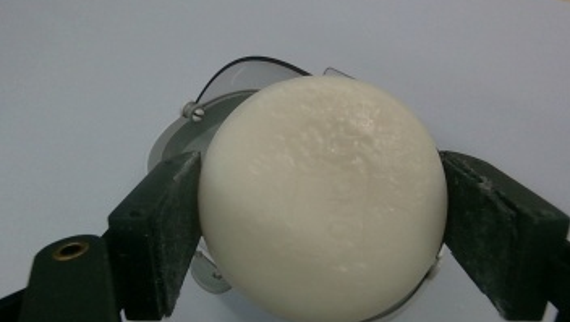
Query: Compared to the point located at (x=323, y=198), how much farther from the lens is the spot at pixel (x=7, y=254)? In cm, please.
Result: 12.4 centimetres.
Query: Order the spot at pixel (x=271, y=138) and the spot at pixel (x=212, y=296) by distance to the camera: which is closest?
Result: The spot at pixel (x=271, y=138).
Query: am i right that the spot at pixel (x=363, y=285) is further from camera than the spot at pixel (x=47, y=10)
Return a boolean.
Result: False
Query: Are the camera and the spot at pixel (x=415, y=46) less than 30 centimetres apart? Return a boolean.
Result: True
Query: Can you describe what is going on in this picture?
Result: Two dark gripper jaws are on either side of a rounded, creamy white object with a partly rough surface. Behind it, mostly hidden, is a grey item with a clear, dark-edged curved part. The background is a plain, pale surface.
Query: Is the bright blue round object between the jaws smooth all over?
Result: The round object between the jaws is creamy white, not blue, and part of its surface looks rough.
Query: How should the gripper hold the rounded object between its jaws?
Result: Keep the jaws on opposite sides near its widest part and squeeze only as firmly as needed, since its curved surface could slip.
